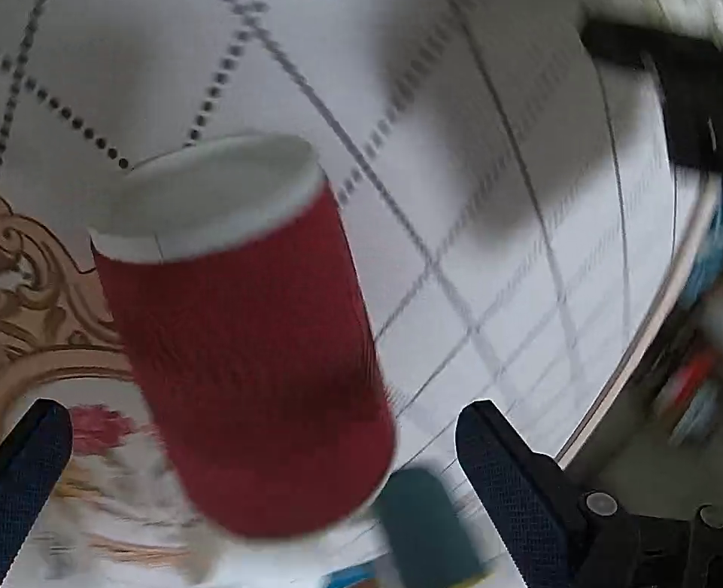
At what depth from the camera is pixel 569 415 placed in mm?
323

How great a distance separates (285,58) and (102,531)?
0.279 m

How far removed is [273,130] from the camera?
5.63 inches

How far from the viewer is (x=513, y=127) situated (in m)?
0.174

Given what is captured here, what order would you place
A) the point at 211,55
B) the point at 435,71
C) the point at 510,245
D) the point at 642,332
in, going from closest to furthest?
the point at 211,55
the point at 435,71
the point at 510,245
the point at 642,332

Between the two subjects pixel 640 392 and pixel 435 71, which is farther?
pixel 640 392

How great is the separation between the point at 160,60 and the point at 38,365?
132mm

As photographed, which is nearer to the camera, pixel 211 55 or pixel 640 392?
pixel 211 55

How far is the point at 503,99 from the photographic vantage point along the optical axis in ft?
0.544

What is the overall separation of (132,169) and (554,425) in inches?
12.64

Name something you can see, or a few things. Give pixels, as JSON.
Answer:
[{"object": "red cup", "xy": [259, 360]}]

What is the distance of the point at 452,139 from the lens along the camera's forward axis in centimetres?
16.7

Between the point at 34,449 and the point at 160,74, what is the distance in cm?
11.1

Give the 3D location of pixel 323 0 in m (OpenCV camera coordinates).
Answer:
(-0.008, -0.091, 0.125)

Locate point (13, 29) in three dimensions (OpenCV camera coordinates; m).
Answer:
(-0.100, -0.080, 0.093)

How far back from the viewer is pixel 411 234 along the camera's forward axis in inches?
7.24

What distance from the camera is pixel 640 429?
2.455 m

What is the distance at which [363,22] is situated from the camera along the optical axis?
0.133 metres
